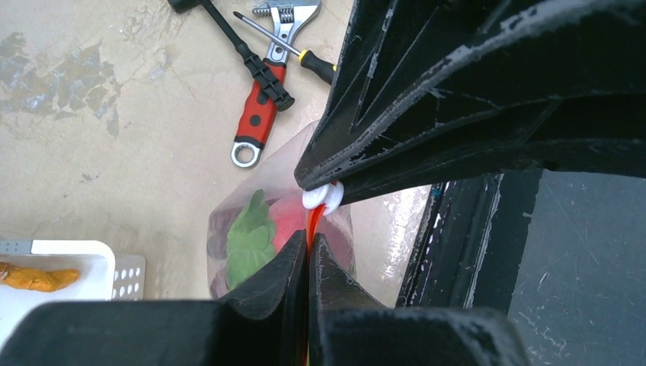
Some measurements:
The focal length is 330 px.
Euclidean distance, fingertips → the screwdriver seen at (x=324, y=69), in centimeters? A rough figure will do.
29 centimeters.
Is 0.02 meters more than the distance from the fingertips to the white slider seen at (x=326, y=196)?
No.
